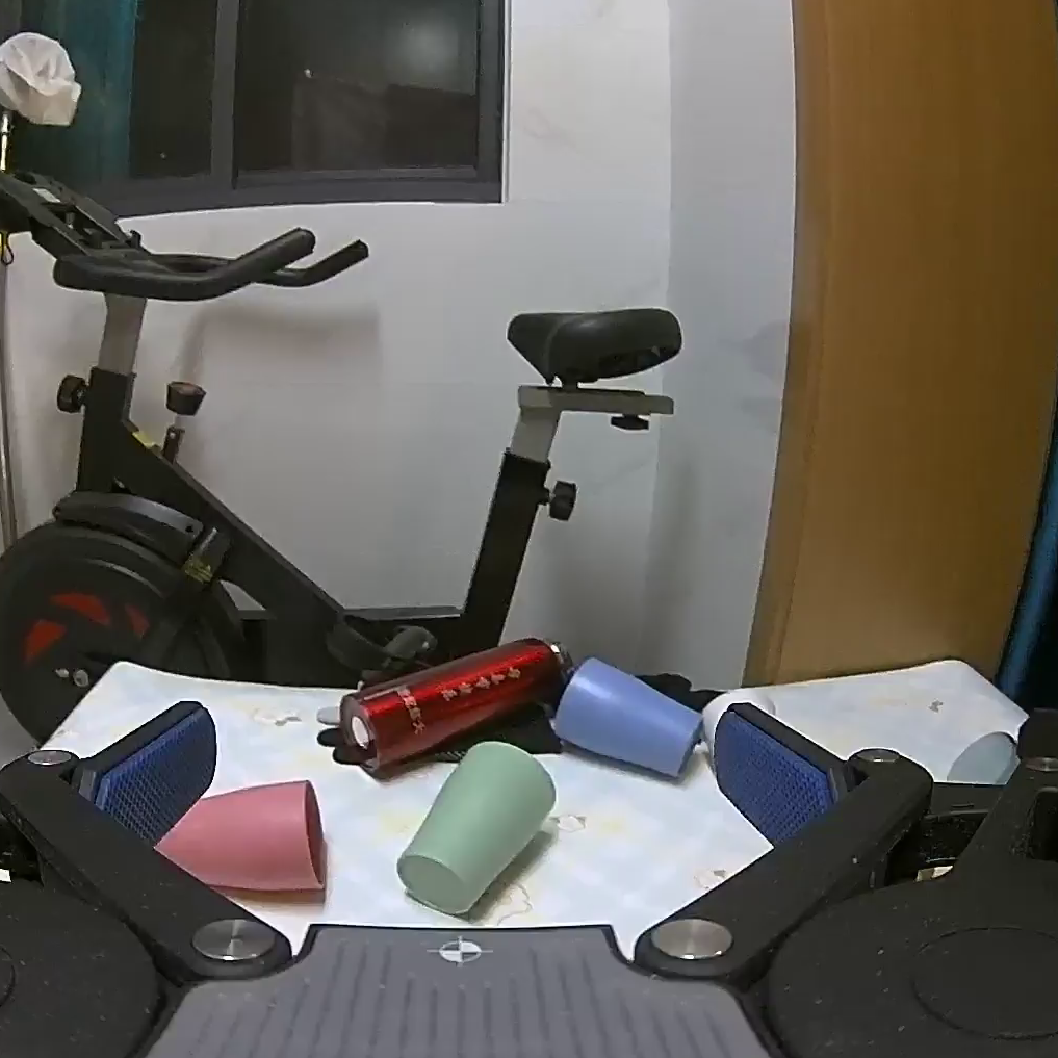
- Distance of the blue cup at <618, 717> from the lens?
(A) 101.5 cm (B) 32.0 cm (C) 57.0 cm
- (C)
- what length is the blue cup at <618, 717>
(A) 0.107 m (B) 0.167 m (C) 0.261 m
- (A)
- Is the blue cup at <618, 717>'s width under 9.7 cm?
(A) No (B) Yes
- (B)
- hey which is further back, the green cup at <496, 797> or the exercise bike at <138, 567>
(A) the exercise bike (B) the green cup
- (A)
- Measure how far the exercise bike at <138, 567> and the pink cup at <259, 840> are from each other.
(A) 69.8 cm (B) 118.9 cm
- (A)
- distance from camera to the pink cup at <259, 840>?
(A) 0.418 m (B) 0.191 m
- (A)
